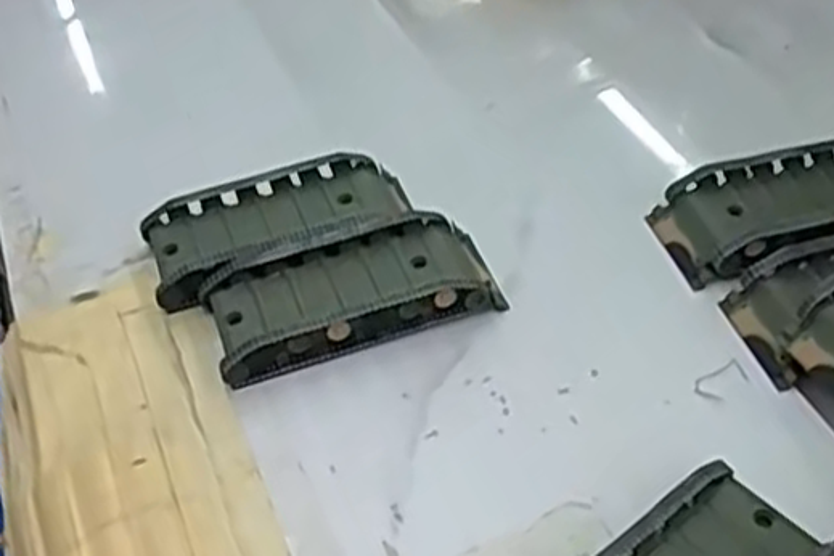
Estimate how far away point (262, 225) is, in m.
0.373
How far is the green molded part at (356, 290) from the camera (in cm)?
36.0
